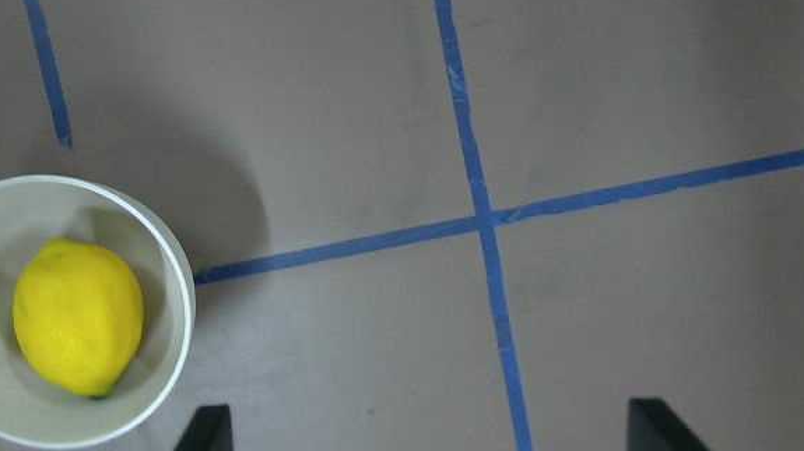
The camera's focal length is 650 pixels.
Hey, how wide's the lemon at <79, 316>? 7.6 centimeters or so.
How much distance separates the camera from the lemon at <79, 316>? I'd estimate 35.7 centimeters.
